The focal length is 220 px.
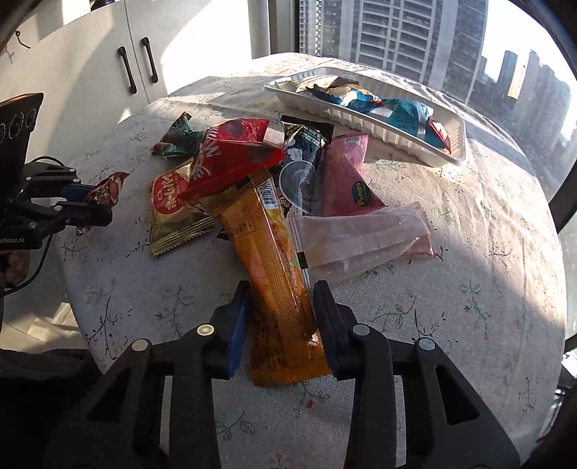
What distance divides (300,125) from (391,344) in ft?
0.584

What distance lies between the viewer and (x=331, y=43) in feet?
2.269

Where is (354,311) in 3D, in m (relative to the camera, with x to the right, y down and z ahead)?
(0.043, 0.047, 0.121)

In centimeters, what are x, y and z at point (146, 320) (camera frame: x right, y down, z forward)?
(-8.6, 5.7, 11.7)

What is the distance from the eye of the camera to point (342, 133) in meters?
0.232

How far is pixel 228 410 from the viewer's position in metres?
0.088

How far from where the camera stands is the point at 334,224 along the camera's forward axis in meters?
0.133

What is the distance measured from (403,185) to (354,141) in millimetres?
61

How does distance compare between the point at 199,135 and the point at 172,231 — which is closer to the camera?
the point at 172,231

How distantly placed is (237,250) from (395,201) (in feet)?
0.450

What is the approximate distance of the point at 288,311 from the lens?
100mm

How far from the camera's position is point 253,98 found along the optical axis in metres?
0.299

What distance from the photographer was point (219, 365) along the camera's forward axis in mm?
64

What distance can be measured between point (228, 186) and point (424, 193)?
6.85 inches

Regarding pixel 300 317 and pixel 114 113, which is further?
pixel 114 113

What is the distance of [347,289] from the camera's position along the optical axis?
13.0 centimetres

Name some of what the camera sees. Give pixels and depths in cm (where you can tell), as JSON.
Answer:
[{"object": "pink packet", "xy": [346, 173], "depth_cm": 15.4}, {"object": "clear wrapper", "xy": [360, 237]}, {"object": "long orange packet", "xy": [273, 267], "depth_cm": 10.6}, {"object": "white tray", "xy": [396, 137], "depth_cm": 20.0}]

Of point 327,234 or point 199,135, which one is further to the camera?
point 199,135
